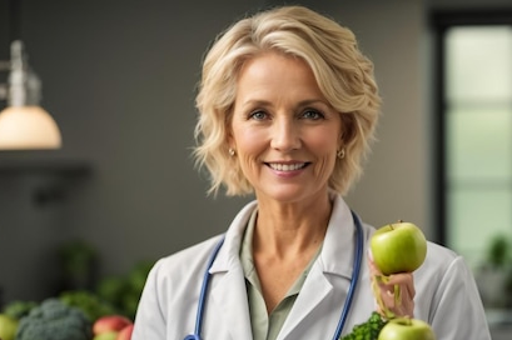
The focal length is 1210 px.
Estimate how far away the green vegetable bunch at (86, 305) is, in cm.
333.3
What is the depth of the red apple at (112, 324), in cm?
285.0
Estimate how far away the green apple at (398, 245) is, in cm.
169.5
